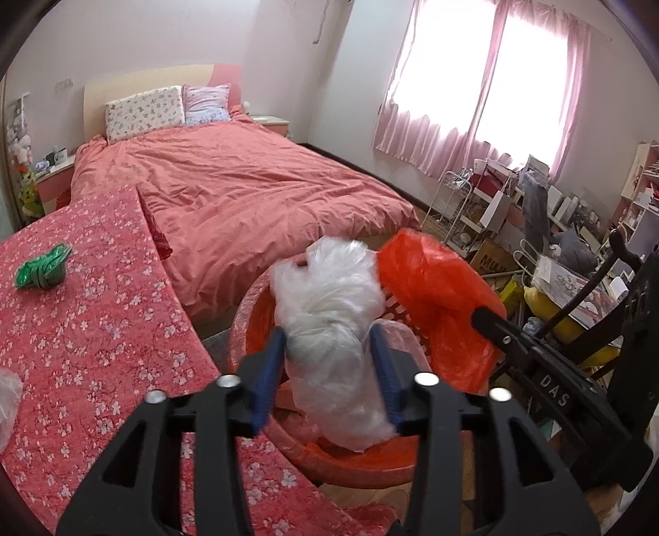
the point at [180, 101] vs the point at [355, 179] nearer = The point at [355, 179].
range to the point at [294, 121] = 2.8 m.
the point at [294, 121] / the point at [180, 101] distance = 1.6 m.
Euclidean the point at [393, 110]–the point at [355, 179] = 1.6 m.
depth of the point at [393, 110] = 2.2 m.
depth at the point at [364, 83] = 2.3 m.
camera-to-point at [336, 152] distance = 2.9 m.
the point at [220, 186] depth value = 0.9 m.
